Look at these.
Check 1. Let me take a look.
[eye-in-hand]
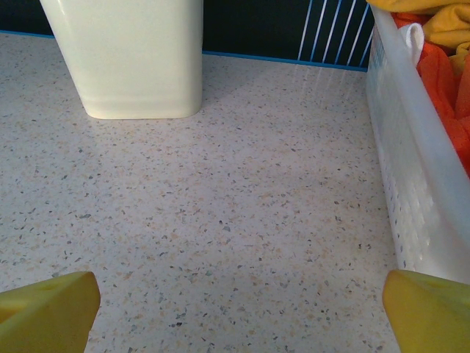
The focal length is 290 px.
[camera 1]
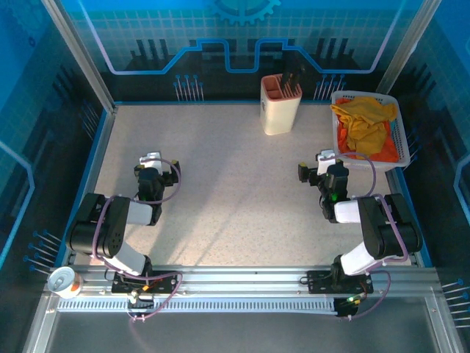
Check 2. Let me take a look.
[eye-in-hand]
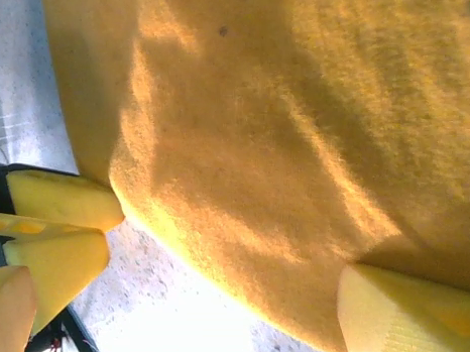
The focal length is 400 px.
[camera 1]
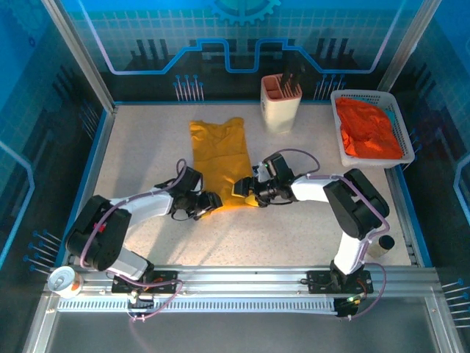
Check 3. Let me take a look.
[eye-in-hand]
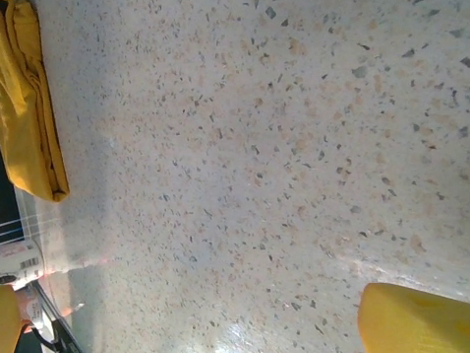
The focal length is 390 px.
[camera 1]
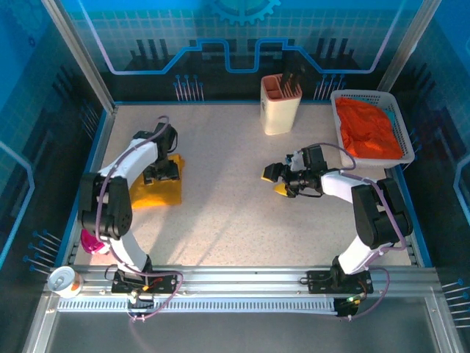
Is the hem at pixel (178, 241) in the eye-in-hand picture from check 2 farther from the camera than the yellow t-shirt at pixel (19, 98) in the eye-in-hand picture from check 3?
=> nope
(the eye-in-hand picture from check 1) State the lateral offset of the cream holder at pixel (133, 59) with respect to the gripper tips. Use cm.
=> 8.8 cm left
